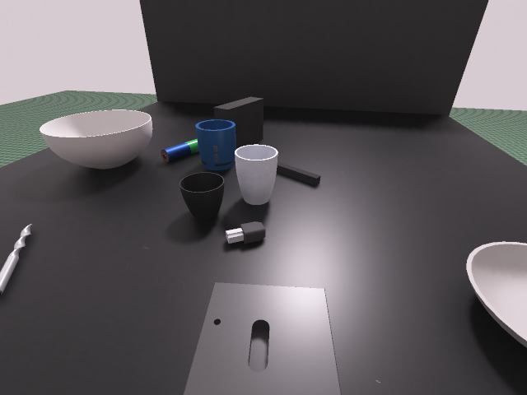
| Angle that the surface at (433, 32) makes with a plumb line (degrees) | 0 |
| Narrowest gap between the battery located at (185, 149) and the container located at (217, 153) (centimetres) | 2.9 |
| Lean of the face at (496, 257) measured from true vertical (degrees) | 40 |
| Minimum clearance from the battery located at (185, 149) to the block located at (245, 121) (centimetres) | 2.2 |
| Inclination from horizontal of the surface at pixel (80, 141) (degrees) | 88 |
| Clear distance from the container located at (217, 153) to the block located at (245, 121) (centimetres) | 0.7 |
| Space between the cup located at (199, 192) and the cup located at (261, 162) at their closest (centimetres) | 1.8 |
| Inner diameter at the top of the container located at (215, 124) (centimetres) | 4.9 |
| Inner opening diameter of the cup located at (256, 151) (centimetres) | 4.5 |
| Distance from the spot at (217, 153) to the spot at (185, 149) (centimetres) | 7.8 |
